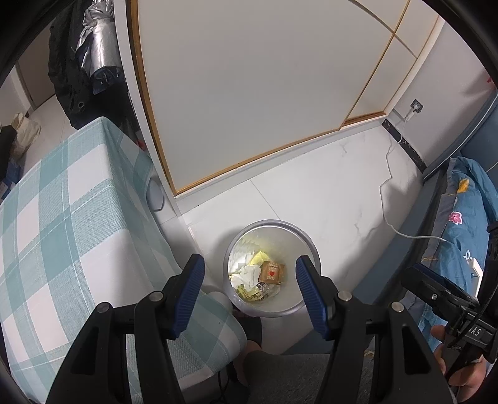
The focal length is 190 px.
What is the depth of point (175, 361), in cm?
12.0
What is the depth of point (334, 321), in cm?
6.4
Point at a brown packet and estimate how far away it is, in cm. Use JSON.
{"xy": [272, 273], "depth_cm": 52.8}
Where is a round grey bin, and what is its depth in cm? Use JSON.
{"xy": [307, 245], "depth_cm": 40.1}
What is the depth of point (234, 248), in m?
0.386
